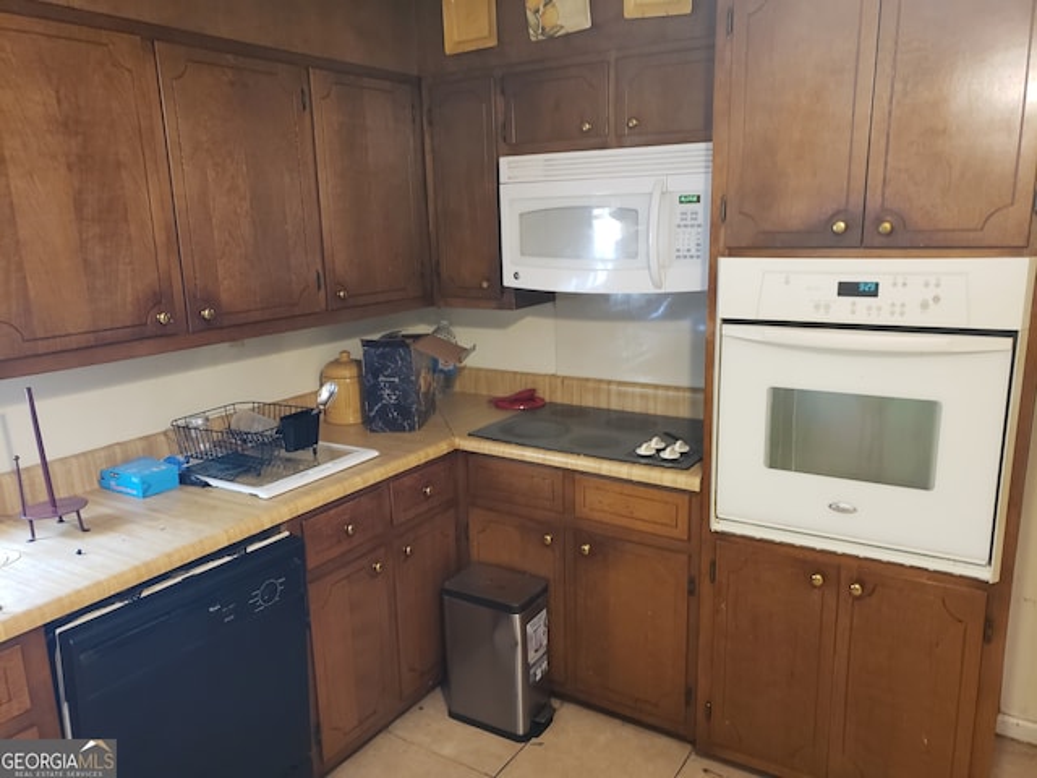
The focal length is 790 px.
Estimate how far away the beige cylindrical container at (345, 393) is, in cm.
276.0
